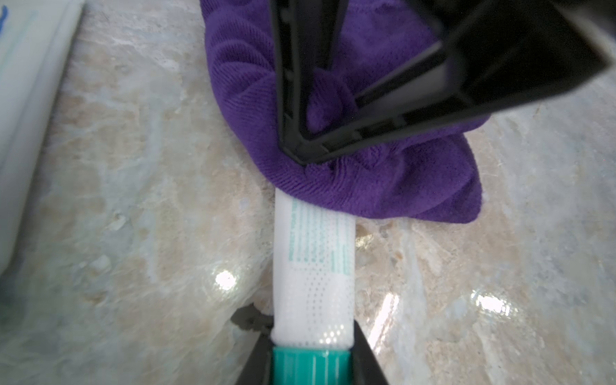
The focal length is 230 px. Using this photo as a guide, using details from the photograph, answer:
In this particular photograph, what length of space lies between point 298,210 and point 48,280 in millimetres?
97

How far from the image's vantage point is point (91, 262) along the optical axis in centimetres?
9.3

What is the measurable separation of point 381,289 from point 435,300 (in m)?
0.030

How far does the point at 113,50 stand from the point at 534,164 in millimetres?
278

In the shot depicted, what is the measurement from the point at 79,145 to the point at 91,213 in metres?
0.032

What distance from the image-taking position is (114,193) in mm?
103

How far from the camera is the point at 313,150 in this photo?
3.33 inches

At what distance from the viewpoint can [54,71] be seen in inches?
4.30

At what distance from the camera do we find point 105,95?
116 mm

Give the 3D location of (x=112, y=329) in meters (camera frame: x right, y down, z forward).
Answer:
(-0.073, 0.048, 0.088)

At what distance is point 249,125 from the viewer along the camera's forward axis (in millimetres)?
96

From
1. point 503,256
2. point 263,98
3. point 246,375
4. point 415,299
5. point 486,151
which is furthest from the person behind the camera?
point 486,151

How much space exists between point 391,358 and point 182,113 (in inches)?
5.94

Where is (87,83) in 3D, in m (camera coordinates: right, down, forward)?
(-0.108, -0.050, 0.117)

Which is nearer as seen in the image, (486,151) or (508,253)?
(508,253)

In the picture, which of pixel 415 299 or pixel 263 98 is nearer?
pixel 263 98

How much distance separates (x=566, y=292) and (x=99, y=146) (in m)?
0.266

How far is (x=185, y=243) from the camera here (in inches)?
4.02

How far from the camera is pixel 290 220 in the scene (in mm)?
93

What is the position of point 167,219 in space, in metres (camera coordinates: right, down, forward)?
(-0.062, 0.011, 0.104)

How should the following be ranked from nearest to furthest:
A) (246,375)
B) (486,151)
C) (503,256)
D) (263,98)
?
(246,375), (263,98), (503,256), (486,151)

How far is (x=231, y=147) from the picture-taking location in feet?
0.397

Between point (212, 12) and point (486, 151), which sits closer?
point (212, 12)
